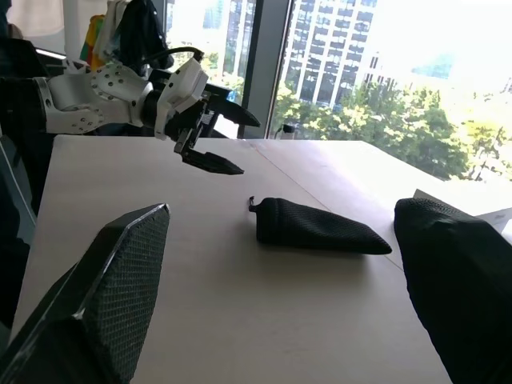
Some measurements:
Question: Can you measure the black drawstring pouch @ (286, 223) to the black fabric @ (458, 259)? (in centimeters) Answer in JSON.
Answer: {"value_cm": 30.3}

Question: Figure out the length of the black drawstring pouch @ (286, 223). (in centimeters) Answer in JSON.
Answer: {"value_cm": 14.6}

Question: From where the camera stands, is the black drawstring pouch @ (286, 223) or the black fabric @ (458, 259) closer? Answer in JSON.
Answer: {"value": "black fabric"}

